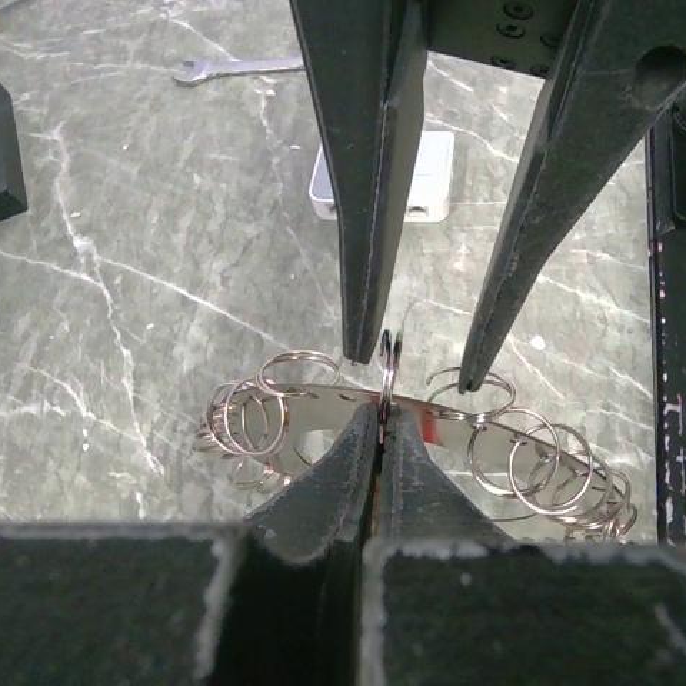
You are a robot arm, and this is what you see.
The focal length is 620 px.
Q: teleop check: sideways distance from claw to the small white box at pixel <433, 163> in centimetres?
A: 1.8 cm right
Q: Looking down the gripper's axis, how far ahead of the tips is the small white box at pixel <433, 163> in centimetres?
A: 31.4 cm
